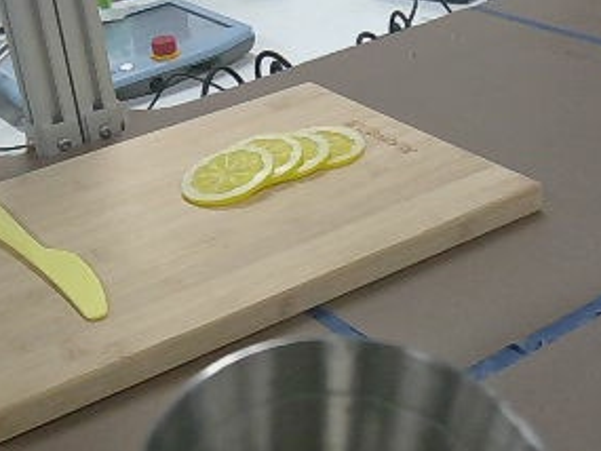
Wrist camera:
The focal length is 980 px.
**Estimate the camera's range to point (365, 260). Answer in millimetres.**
around 510 millimetres

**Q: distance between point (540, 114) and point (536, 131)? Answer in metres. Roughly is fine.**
around 0.03 metres

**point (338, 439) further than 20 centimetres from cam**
no

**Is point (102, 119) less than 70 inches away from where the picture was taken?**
yes

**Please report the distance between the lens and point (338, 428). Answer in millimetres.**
around 150 millimetres

